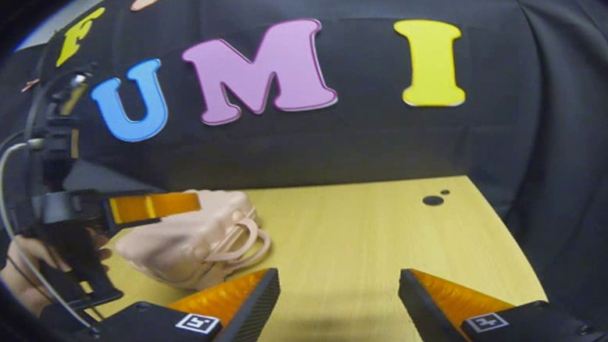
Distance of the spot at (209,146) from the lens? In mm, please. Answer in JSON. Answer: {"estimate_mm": 652}
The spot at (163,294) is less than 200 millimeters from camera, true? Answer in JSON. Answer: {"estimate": false}
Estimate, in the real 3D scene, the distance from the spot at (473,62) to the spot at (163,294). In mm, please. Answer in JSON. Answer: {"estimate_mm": 955}
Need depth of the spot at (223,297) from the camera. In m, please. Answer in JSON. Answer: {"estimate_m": 0.100}
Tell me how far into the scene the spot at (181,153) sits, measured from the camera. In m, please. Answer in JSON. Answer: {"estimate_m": 0.676}
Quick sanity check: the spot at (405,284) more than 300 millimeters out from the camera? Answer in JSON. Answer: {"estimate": false}
